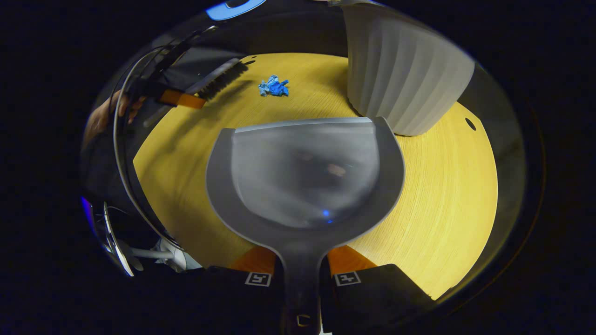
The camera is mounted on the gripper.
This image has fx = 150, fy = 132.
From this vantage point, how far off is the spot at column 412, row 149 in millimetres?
approximately 198mm
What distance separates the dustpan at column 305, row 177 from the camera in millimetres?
approximately 165mm
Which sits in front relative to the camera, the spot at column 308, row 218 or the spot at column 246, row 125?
the spot at column 308, row 218
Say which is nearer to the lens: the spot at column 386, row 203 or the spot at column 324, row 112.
the spot at column 386, row 203
